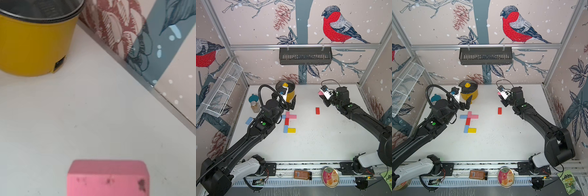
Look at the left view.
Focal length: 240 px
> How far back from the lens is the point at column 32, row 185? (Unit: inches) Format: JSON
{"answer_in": 12.4}
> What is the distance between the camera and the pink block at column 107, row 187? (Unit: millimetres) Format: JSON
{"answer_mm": 83}
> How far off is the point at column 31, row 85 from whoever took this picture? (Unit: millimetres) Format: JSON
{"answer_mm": 402}
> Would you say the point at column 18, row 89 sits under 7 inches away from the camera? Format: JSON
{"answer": false}
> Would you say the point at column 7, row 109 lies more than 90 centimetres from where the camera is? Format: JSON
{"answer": false}
